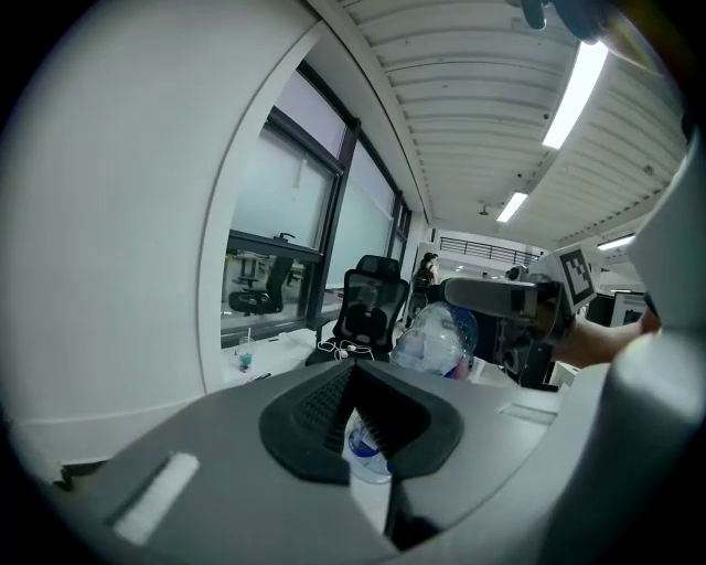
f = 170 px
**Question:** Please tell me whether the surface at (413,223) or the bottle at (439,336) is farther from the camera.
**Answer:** the surface at (413,223)

